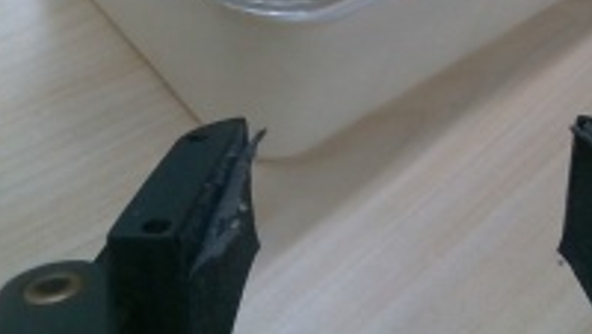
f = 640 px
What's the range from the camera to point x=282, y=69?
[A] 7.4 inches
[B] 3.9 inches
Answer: A
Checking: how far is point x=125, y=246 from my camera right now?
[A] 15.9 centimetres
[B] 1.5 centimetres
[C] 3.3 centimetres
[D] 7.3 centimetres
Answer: D
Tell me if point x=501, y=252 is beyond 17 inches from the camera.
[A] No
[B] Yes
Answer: A
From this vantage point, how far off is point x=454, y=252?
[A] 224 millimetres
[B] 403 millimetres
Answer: A
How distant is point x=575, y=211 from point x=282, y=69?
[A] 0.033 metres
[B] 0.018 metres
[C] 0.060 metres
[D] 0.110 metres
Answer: D
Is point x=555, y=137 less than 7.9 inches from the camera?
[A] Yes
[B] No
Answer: B
